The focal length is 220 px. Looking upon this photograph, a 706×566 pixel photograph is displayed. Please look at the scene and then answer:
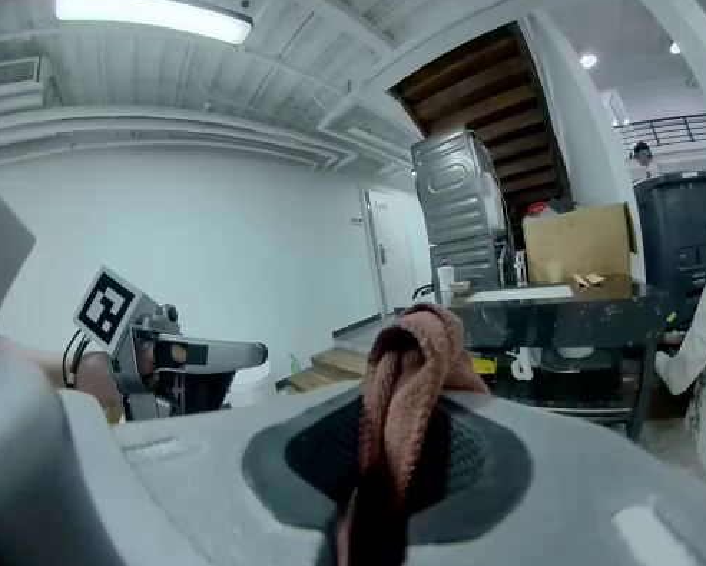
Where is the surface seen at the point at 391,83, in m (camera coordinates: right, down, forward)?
(0.282, -1.779, 1.496)

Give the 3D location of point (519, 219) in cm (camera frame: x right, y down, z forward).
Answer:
(219.1, -84.5, 231.5)

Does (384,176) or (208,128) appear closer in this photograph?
(208,128)

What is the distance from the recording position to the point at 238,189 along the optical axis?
2104 mm

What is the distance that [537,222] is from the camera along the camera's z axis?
2.724ft

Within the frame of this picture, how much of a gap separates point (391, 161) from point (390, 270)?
5.607 feet

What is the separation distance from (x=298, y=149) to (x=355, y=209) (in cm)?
115.2

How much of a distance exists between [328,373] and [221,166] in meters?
2.40

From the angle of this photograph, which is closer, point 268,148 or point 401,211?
point 268,148

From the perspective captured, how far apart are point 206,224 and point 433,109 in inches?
97.53

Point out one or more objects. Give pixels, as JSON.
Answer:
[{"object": "cloth", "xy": [403, 387]}]

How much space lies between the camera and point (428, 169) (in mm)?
1469

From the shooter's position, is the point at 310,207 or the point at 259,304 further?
the point at 310,207

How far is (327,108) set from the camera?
194.9 centimetres

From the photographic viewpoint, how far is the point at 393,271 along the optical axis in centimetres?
346.6

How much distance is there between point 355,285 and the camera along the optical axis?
9.927 feet

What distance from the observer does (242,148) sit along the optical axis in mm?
2031

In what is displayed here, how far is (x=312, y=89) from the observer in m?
1.73
